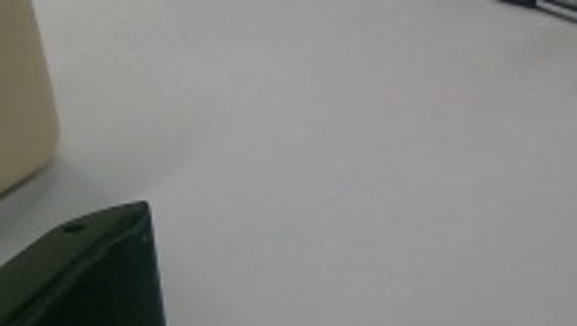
1. please estimate depth for pixel <126, 94>
12.0 in.
2. ok so pixel <132, 286> and pixel <461, 132>, which one is further away from the camera in this shot
It would be pixel <461, 132>.
3. Tell me if pixel <319, 132> is nearer to the camera than 4.6 in. Return a boolean.
False
4. What is the true 3D distance from pixel <132, 286> to pixel <126, 94>?
It's about 8.9 in.
5. Determine whether pixel <526, 4> is positioned at a distance of less than 20 in from the camera. Return a boolean.
True
6. Work out how far pixel <380, 33> is from the camera's viewpoint.
Depth: 14.4 in.
7. What is the depth value of pixel <135, 257>?
It's about 3.5 in away.
